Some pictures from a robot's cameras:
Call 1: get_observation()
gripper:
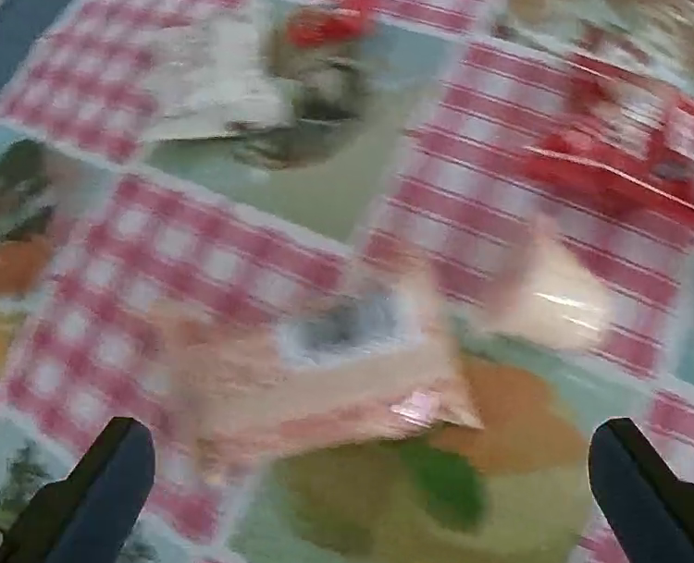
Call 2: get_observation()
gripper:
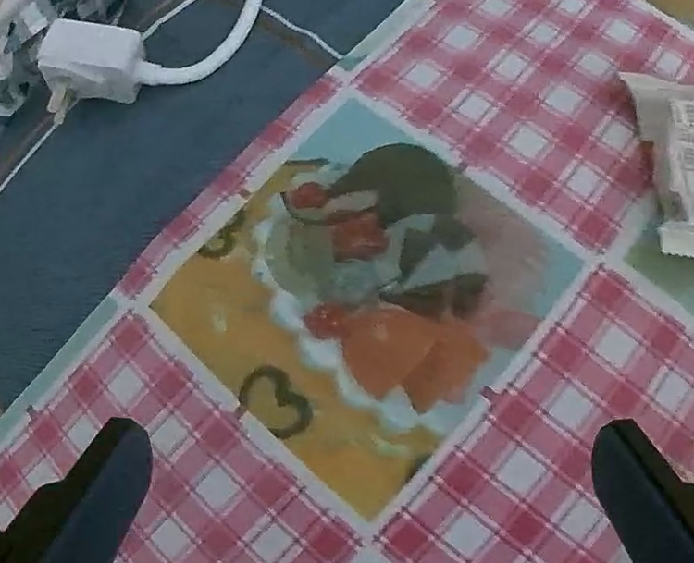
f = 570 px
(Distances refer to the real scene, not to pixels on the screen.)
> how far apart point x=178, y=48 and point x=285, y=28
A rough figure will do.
Estimated: 5 cm.
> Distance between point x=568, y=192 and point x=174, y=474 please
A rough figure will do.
Best guess: 17 cm.
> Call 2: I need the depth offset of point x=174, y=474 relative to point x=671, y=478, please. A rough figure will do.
10 cm farther.
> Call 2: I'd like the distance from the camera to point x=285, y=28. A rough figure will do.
It's 25 cm away.
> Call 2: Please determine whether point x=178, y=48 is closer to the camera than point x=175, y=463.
No
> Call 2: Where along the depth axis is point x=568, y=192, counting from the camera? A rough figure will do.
20 cm, roughly.
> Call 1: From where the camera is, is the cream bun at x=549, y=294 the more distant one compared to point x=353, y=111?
No
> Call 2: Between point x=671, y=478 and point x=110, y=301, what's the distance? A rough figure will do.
~20 cm
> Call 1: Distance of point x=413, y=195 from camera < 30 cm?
Yes
